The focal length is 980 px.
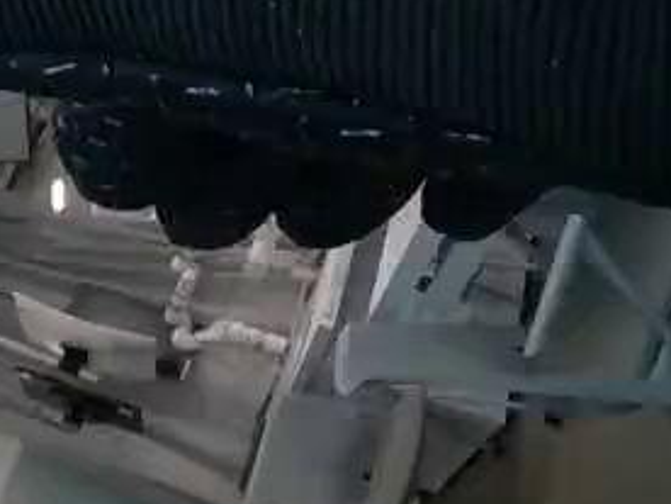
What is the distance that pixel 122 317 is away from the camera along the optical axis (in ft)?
15.814

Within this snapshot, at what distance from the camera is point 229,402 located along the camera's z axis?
4.530 m

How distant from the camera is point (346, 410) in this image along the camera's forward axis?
10.793ft

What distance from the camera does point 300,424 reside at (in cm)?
325.7

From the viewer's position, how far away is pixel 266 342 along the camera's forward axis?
14.538ft

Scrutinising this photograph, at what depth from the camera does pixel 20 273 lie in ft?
16.054
